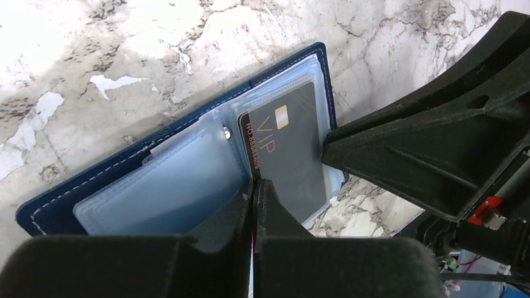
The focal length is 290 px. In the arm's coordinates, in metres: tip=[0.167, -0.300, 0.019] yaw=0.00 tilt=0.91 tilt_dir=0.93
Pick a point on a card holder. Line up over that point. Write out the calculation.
Card holder: at (178, 179)
Going straight down, the gripper lands at: (243, 180)
Offset right in the picture: about -0.039 m
Offset up in the picture: about 0.010 m
Picture right, in the arm's axes = (cos(yaw), sin(yaw)) = (cos(0.00), sin(0.00)) = (1.000, 0.000)
Picture up, in the arm's axes = (-sin(yaw), cos(yaw)) = (0.000, 1.000)
Move = offset right * picture right + offset up * picture up = -0.039 * (1.000, 0.000) + 0.010 * (0.000, 1.000) = (-0.039, 0.010) m
Goal = tip + move = (0.167, -0.300) + (-0.039, 0.010) = (0.128, -0.290) m
Distance to move = sqrt((-0.039)^2 + 0.010^2) = 0.040 m
Lined up already (within 0.02 m)? 0.040 >= 0.02, so no
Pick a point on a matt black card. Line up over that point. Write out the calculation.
Matt black card: at (288, 152)
Going straight down, the gripper lands at: (243, 180)
Offset right in the picture: about 0.024 m
Offset up in the picture: about 0.015 m
Picture right, in the arm's axes = (cos(yaw), sin(yaw)) = (cos(0.00), sin(0.00)) = (1.000, 0.000)
Picture up, in the arm's axes = (-sin(yaw), cos(yaw)) = (0.000, 1.000)
Move = offset right * picture right + offset up * picture up = 0.024 * (1.000, 0.000) + 0.015 * (0.000, 1.000) = (0.024, 0.015) m
Goal = tip + move = (0.167, -0.300) + (0.024, 0.015) = (0.191, -0.285) m
Distance to move = sqrt(0.024^2 + 0.015^2) = 0.028 m
Lined up already (within 0.02 m)? 0.028 >= 0.02, so no
